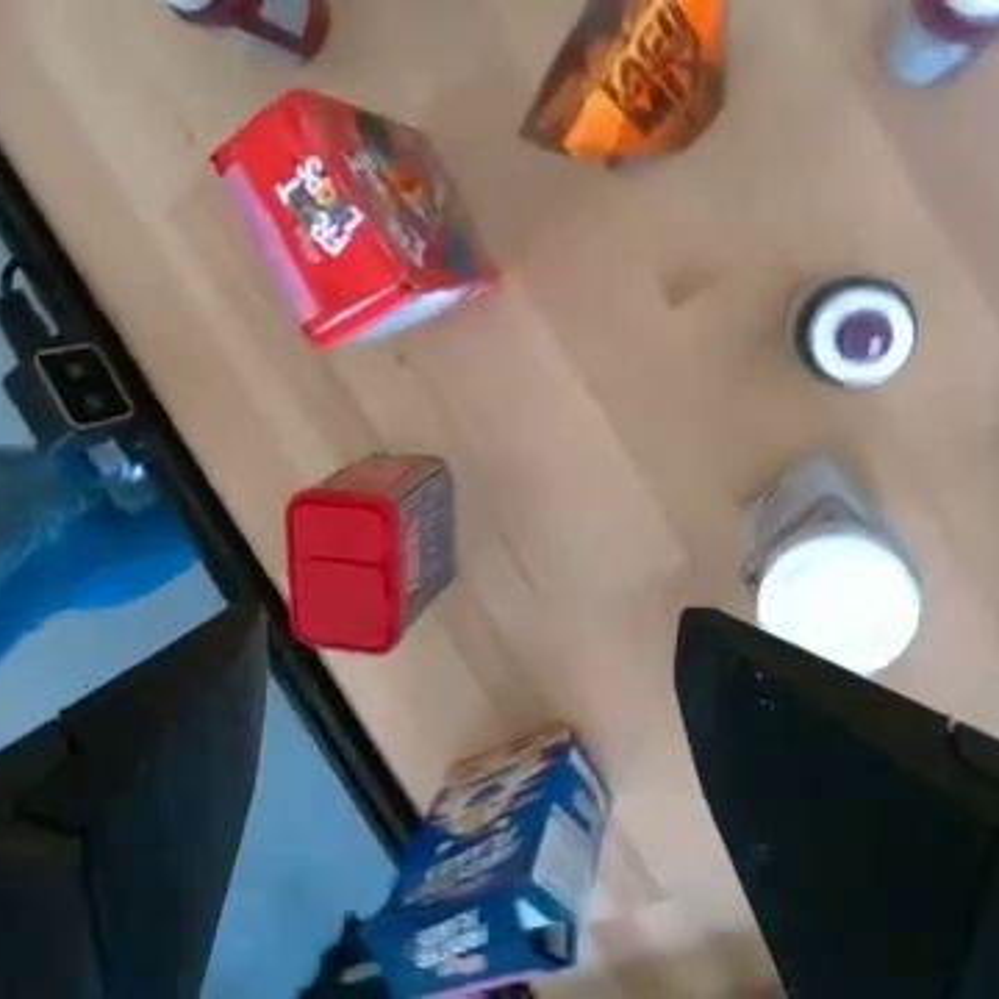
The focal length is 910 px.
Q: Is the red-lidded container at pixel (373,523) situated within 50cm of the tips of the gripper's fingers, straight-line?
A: yes
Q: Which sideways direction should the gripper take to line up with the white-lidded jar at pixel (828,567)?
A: right
